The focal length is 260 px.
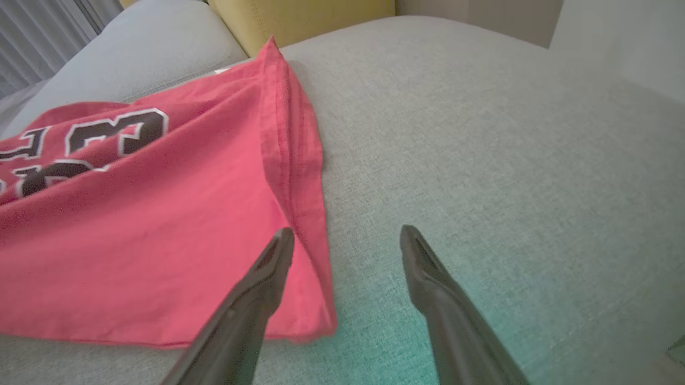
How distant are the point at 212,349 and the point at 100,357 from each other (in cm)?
12.0

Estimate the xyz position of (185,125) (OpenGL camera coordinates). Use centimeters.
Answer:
(-11.2, 6.3, -18.6)

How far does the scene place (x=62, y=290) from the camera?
140mm

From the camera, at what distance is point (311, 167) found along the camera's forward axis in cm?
17.9

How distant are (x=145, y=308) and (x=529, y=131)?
262 mm

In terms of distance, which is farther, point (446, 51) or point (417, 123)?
point (446, 51)

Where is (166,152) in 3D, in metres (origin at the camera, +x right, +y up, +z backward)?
(-0.122, 0.043, -0.180)

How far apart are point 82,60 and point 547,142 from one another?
108.7cm

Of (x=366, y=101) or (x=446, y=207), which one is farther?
(x=366, y=101)

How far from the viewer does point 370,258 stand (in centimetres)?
14.3

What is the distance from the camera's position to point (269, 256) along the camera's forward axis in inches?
3.67

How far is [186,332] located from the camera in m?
0.13

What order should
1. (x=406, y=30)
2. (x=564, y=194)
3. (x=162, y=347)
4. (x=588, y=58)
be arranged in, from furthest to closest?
(x=588, y=58) > (x=406, y=30) > (x=564, y=194) > (x=162, y=347)

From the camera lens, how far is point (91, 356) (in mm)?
129

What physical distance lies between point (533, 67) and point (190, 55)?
632 mm

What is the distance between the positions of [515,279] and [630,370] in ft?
0.18

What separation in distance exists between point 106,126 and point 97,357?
16.0 cm

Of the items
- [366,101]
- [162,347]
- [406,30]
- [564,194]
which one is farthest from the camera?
[406,30]

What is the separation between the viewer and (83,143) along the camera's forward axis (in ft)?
0.61

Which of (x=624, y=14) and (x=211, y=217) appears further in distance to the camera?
(x=624, y=14)

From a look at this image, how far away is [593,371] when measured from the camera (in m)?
0.11

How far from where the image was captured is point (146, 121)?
7.44 inches

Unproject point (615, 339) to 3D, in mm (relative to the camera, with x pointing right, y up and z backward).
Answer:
(122, -56, -112)
